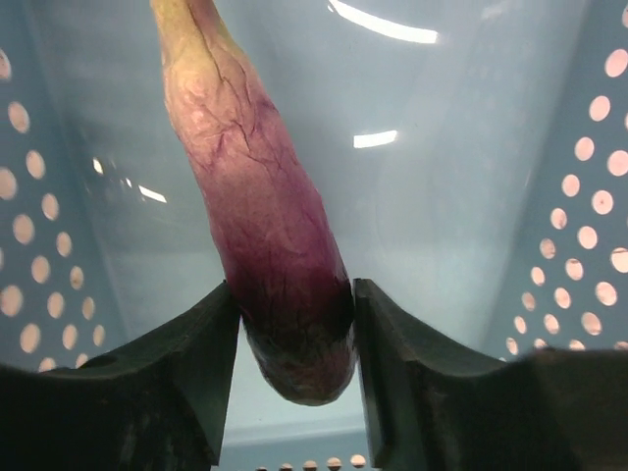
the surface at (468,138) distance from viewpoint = 15.9 cm
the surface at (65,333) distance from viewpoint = 13.4 cm
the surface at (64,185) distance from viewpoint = 13.7 cm
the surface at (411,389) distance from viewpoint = 6.3 cm
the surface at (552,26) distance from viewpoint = 14.1 cm
